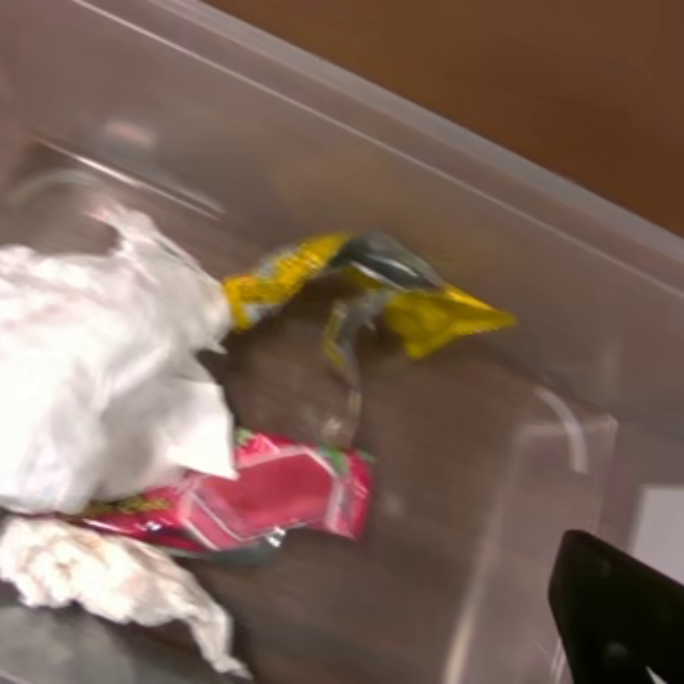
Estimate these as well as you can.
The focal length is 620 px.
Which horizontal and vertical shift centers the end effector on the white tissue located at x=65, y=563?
You'd go 61 mm left and 77 mm down.
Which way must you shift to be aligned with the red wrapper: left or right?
Should be right.
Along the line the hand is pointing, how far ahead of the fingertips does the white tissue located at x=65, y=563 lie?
74 mm from the fingertips.
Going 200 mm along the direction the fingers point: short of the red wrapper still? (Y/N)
N
